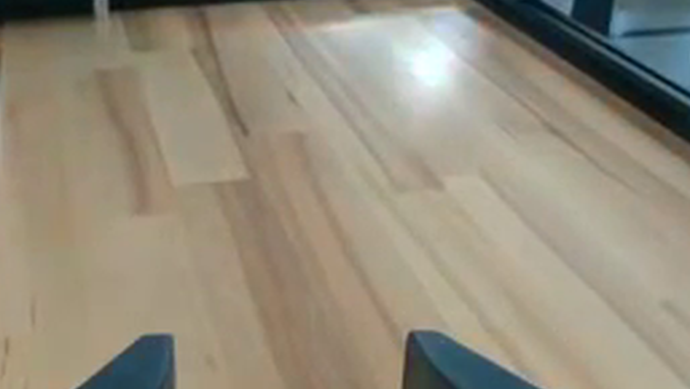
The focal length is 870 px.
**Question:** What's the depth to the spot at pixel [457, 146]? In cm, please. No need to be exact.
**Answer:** I'd say 51cm.

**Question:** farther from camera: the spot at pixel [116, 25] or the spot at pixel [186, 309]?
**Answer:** The spot at pixel [116, 25], by depth.

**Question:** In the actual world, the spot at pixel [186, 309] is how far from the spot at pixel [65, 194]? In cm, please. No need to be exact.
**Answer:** It comes to 12cm.

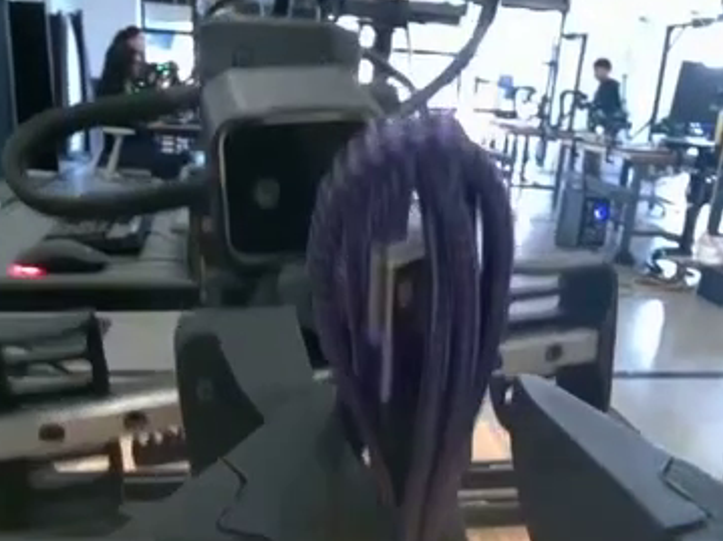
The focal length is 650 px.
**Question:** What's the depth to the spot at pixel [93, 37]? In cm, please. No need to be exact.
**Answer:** I'd say 524cm.

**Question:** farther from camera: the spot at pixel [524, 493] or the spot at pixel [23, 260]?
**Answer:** The spot at pixel [23, 260], by depth.

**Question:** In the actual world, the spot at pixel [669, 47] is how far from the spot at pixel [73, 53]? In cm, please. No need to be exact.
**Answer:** It comes to 461cm.

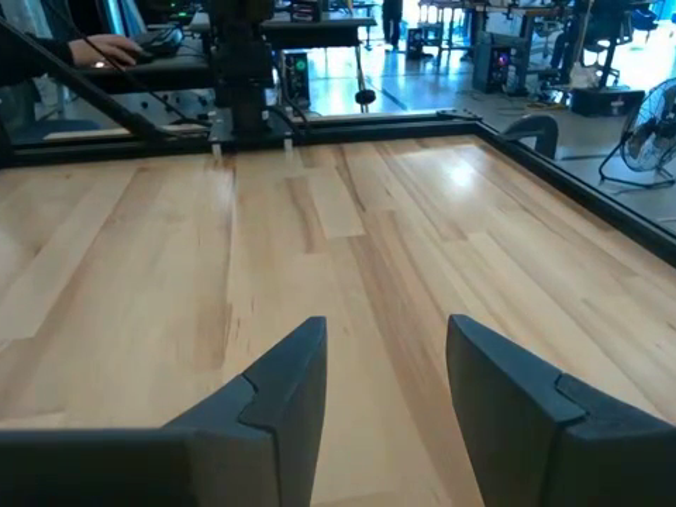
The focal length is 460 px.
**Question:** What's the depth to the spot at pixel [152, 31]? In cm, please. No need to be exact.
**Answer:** I'd say 132cm.

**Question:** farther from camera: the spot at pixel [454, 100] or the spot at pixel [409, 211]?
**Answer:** The spot at pixel [454, 100], by depth.

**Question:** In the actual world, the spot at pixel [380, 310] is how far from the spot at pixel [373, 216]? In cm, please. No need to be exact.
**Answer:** It comes to 17cm.

